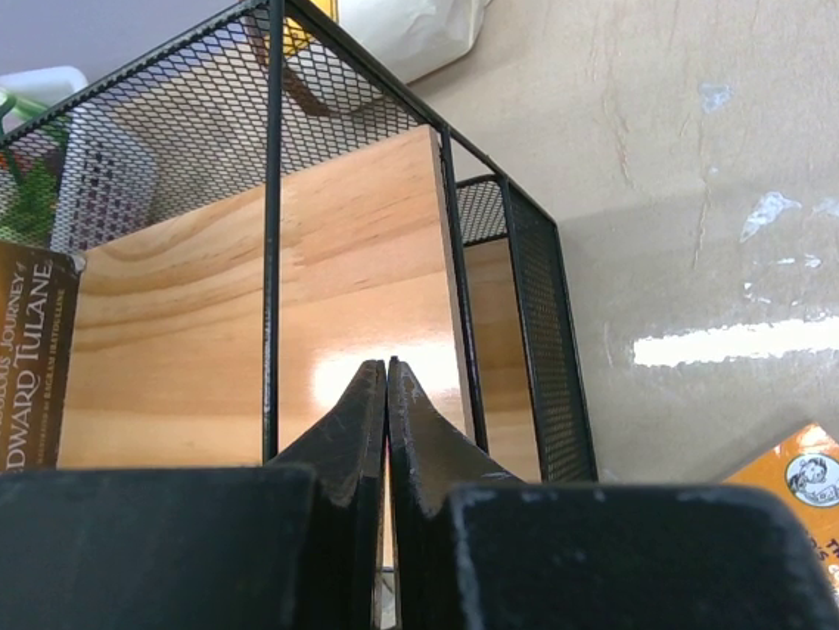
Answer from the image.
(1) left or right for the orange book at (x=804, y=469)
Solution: Right.
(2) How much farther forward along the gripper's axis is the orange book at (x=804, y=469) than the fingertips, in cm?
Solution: 2.5 cm.
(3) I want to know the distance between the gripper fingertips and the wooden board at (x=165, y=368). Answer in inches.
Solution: 5.9 in.
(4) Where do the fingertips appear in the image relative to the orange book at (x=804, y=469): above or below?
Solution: Above.
